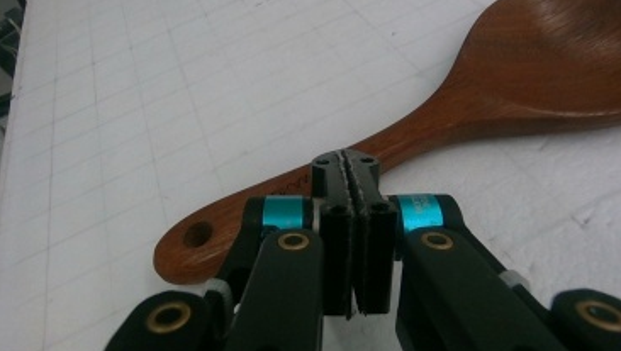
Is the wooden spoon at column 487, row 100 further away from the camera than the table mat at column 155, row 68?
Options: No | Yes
No
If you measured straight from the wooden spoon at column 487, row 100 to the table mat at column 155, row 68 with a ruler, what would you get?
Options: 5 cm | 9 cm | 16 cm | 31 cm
16 cm
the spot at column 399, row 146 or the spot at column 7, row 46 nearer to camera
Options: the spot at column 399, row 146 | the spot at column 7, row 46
the spot at column 399, row 146
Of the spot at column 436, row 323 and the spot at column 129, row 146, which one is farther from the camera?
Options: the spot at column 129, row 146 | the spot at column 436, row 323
the spot at column 129, row 146
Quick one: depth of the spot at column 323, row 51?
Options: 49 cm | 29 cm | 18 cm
18 cm
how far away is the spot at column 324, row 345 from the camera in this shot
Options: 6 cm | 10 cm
10 cm
